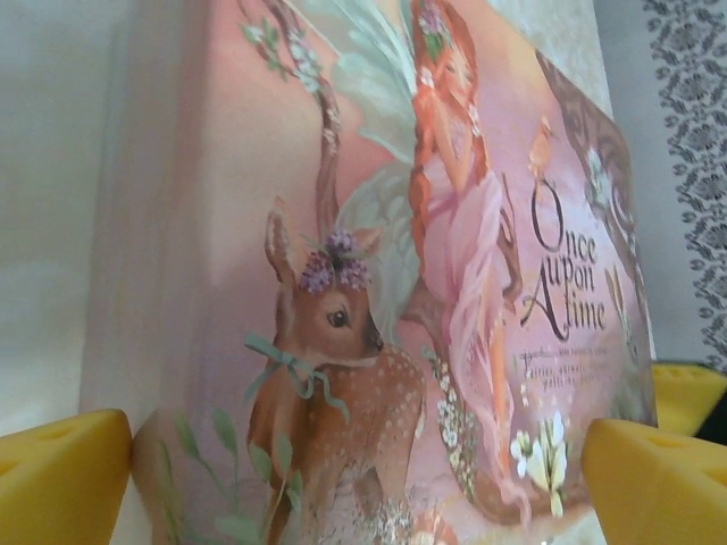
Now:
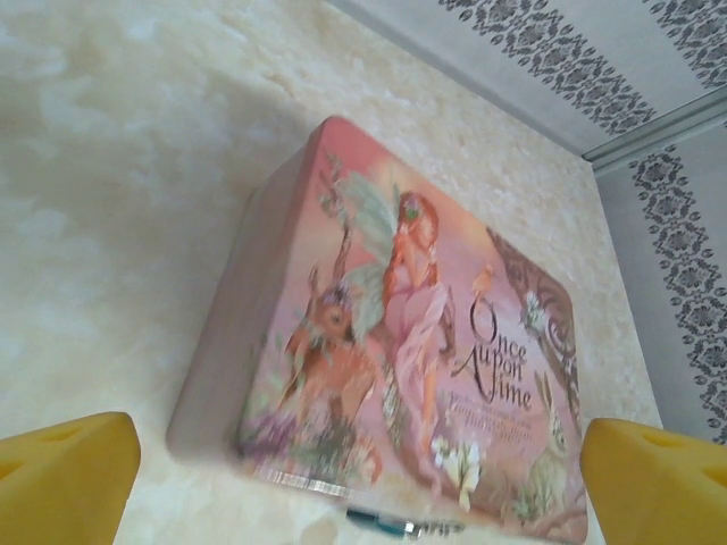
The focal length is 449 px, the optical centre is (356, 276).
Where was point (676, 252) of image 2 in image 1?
[679, 54]
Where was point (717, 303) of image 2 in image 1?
[722, 119]
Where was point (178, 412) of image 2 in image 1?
out of view
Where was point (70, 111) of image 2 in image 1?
out of view
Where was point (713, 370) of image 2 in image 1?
[706, 205]
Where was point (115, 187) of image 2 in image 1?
out of view
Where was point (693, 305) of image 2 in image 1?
[692, 125]
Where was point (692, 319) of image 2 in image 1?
[688, 143]
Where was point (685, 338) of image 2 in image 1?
[676, 168]
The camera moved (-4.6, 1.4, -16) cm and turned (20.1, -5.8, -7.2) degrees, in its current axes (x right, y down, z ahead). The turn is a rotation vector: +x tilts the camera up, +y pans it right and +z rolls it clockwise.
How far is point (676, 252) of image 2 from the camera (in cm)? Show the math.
In image 1: (679, 54)
Lens distortion: small
Without the rotation = (679, 54) rotated by (-20.1, 5.8, 7.2) degrees = (735, 260)
Parallax in x = 735 - 676 = 59 px
Pixels from centre = 735 - 356 = 379 px
Depth = (focal length * move right - pixels from centre * move ahead) / parallax = (449 * (-4.6) - 379 * (-16)) / 59 = (-2065.4 - (-6064)) / 59 = 3998.6 / 59 = 67.8 cm
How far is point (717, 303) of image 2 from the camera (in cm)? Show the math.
In image 1: (722, 119)
Lens distortion: small
Without the rotation = (722, 119) rotated by (-20.1, 5.8, 7.2) degrees = (794, 327)
Parallax in x = 794 - 717 = 77 px
Pixels from centre = 794 - 356 = 438 px
Depth = (focal length * move right - pixels from centre * move ahead) / parallax = (449 * (-4.6) - 438 * (-16)) / 77 = (-2065.4 - (-7008)) / 77 = 4942.6 / 77 = 64.2 cm
